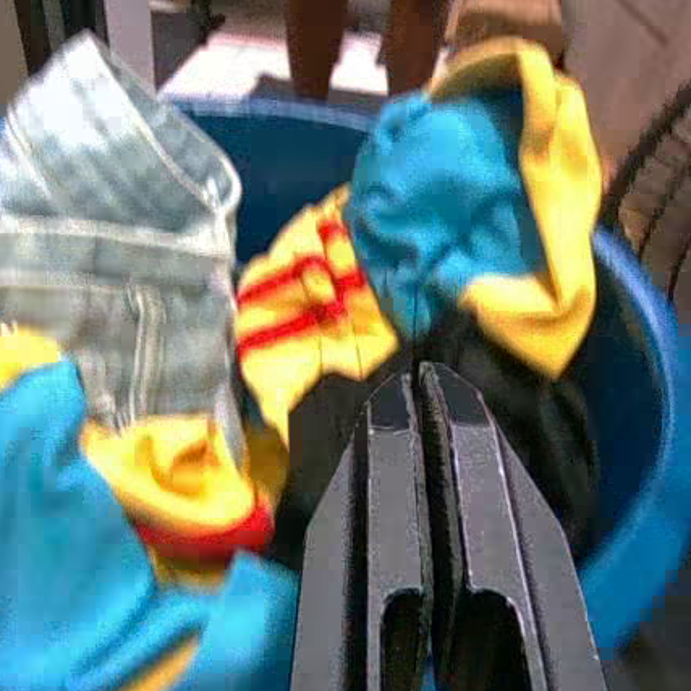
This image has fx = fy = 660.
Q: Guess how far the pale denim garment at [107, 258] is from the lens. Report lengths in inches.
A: 9.6 inches
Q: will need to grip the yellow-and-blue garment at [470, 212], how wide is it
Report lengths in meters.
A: 0.112 meters
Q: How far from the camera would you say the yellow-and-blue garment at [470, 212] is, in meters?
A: 0.301 meters
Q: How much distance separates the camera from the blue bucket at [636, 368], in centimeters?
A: 24.0 centimeters
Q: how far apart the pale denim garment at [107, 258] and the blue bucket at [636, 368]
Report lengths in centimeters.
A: 19.7 centimeters
